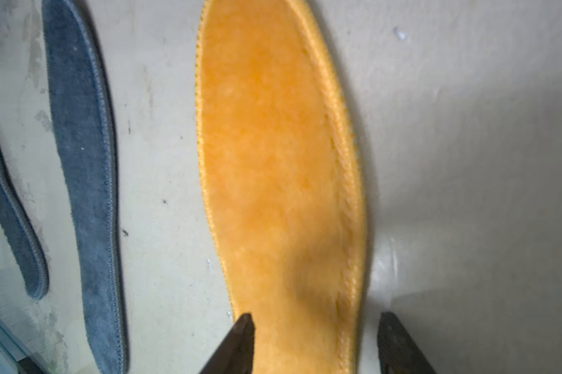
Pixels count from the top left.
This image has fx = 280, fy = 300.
Input: To center the felty grey insole at (79, 96) on the gripper's axis, what sideways and vertical motion is required? Use a full sentence.
Output: You point straight at the felty grey insole at (79, 96) after moving 0.158 m to the left and 0.046 m up.
Input: how far in front of the tool tip is the felty grey insole at (79, 96), along the approach
Use a full sentence.
Output: Looking down the gripper's axis, the fingertips are behind the felty grey insole at (79, 96) by 0.123 m.
